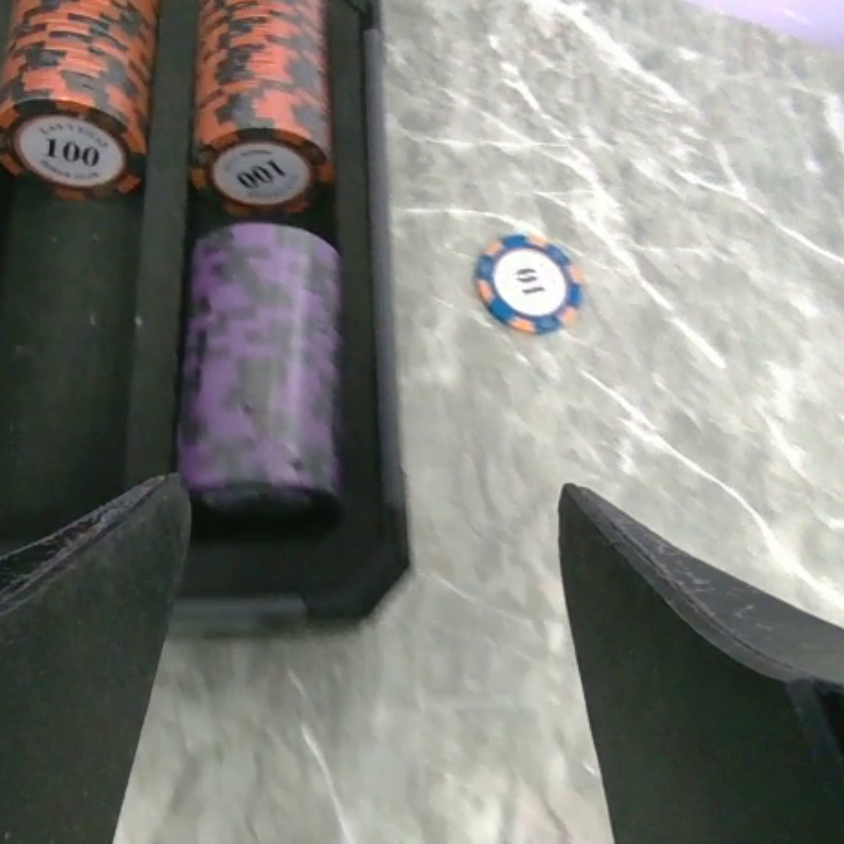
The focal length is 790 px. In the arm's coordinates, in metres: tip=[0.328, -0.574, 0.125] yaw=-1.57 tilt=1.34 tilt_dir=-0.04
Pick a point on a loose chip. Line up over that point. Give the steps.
Loose chip: at (530, 282)
Going straight down, the gripper lands at: (339, 566)
Offset right in the image ≈ 0.069 m
Offset up in the image ≈ 0.119 m
Image right, in the arm's axes = (cos(yaw), sin(yaw)) = (cos(-1.57), sin(-1.57)) = (0.001, -1.000)
Image up, in the arm's axes = (-sin(yaw), cos(yaw)) = (1.000, 0.001)
Move = offset right × image right + offset up × image up = 0.069 × (0.001, -1.000) + 0.119 × (1.000, 0.001) = (0.119, -0.069) m
Goal = tip + move = (0.328, -0.574) + (0.119, -0.069) = (0.447, -0.643) m
Length of the move = √(0.119² + (-0.069)²) = 0.138 m
Lined up before the move (within 0.02 m)? 0.138 ≥ 0.02, so no
